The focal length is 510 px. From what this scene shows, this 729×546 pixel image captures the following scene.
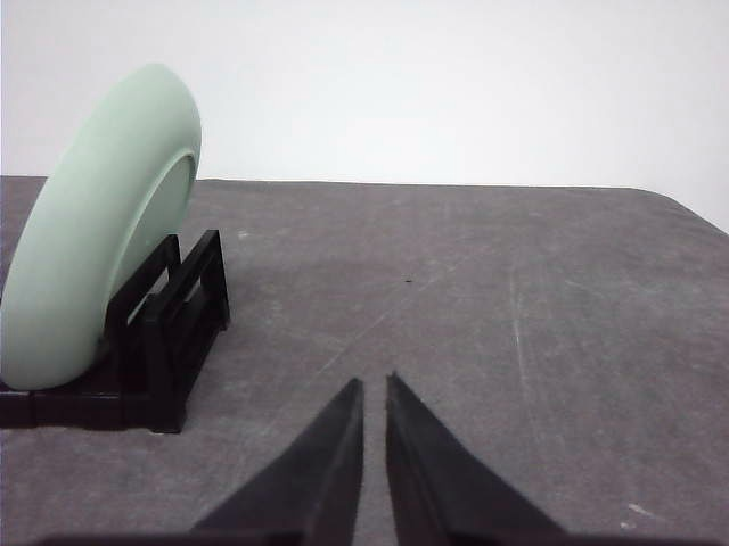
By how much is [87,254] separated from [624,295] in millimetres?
419

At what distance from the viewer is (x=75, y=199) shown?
0.710 feet

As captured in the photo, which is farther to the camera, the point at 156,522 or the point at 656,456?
the point at 656,456

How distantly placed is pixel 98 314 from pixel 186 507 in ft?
0.341

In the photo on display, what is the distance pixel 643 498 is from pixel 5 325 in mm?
313

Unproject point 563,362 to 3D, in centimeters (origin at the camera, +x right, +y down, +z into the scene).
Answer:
(13.4, 6.5, 36.8)

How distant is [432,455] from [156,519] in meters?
0.214

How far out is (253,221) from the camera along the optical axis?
0.577 metres

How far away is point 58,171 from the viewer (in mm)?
214

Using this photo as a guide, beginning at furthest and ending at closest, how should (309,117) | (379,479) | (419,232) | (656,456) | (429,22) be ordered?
(309,117) > (429,22) > (419,232) > (656,456) > (379,479)

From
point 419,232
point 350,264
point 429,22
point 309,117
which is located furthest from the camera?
point 309,117

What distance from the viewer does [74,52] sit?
63.8cm

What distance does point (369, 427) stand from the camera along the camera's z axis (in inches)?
11.95

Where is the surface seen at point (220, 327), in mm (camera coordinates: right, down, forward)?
(-115, 42, 387)

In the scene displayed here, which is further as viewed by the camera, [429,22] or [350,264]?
[429,22]

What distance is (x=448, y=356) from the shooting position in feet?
1.209

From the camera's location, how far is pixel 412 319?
0.411 meters

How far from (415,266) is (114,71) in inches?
18.42

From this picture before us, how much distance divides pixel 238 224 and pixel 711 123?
63.4cm

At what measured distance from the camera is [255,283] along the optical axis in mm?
452

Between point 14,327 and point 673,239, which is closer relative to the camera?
point 14,327

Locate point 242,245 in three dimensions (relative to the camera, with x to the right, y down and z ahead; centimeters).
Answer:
(-13.5, -2.7, 52.4)

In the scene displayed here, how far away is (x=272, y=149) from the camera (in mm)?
699
